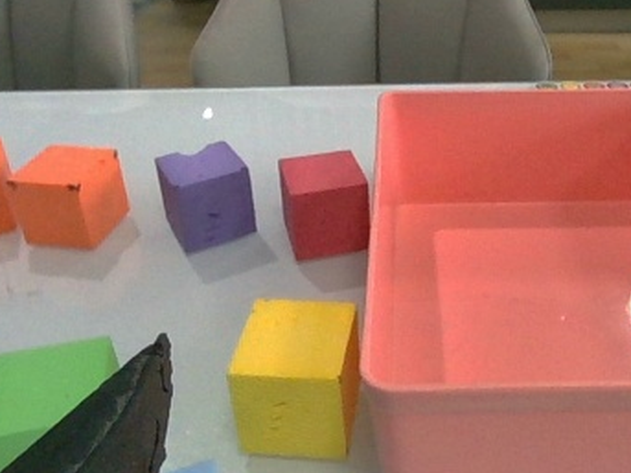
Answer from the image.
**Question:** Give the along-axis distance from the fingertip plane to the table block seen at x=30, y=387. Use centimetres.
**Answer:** The table block seen at x=30, y=387: 19.1 centimetres.

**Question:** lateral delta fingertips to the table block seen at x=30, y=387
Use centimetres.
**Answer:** 18.8 centimetres left or so.

